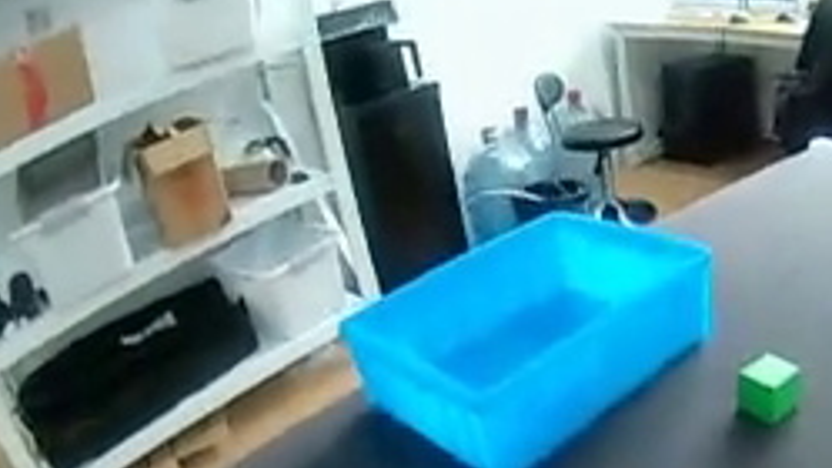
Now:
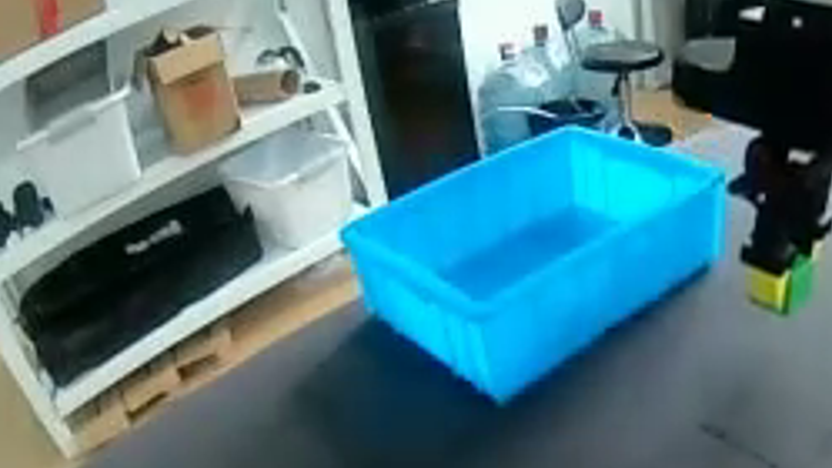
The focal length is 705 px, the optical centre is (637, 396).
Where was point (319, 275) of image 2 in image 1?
[314, 365]
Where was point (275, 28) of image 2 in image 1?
[261, 118]
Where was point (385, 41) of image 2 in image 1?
[370, 129]
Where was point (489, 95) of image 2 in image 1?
[474, 179]
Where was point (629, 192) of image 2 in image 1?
[619, 273]
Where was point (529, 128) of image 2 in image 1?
[515, 212]
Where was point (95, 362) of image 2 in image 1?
[94, 453]
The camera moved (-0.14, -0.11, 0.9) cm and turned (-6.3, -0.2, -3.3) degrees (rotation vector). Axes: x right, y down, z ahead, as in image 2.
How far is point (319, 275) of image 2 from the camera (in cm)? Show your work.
Match in image 1: (314, 365)
Lens distortion: too large to triangulate
Depth ~ 186.0 cm
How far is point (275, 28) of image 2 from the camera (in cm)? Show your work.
Match in image 1: (261, 118)
Lens distortion: too large to triangulate
Depth ~ 167.7 cm
